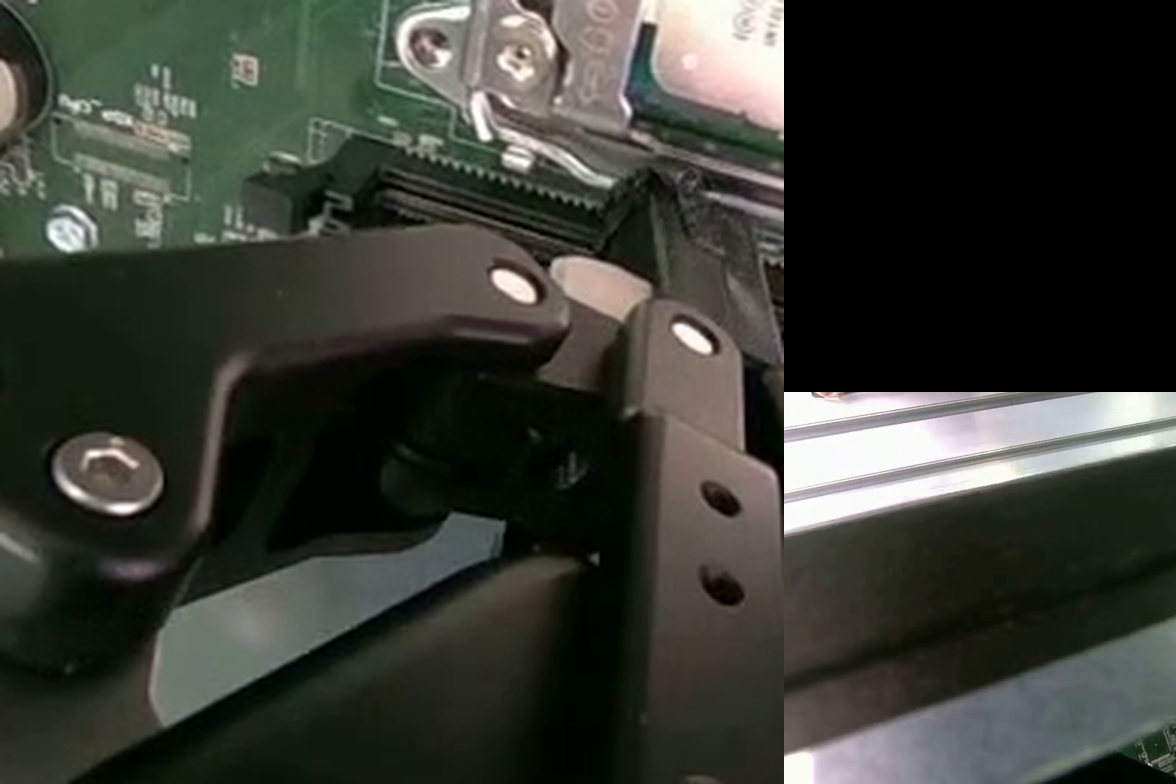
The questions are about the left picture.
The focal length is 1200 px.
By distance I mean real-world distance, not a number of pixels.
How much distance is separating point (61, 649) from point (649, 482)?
42mm

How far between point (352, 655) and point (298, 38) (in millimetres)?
104

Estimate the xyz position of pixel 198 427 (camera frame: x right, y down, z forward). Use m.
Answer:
(-0.012, 0.002, 0.082)

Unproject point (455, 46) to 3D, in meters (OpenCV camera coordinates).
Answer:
(0.008, -0.044, 0.151)

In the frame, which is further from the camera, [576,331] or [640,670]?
[576,331]

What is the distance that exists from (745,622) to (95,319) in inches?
1.95

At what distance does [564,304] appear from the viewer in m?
0.115

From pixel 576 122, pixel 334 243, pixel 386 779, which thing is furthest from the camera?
pixel 576 122

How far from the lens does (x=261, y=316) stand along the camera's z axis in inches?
3.73

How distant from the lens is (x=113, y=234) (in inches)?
7.57

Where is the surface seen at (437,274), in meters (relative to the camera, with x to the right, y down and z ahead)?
(0.004, -0.011, 0.109)

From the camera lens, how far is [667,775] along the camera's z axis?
6.6 centimetres

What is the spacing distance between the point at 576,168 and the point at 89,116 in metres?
0.073

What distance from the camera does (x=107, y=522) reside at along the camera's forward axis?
0.074 m

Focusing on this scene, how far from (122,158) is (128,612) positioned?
0.120m

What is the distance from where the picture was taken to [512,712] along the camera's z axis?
7.7 cm

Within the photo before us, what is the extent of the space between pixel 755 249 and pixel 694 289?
2.0 cm

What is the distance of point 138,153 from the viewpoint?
0.181m

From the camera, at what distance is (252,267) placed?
10.0cm

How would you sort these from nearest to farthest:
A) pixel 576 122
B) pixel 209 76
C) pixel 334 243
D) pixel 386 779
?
pixel 386 779 < pixel 334 243 < pixel 576 122 < pixel 209 76

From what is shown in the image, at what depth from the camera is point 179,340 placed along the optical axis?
89 millimetres

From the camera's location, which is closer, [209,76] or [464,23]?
[464,23]

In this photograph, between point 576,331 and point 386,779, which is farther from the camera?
point 576,331
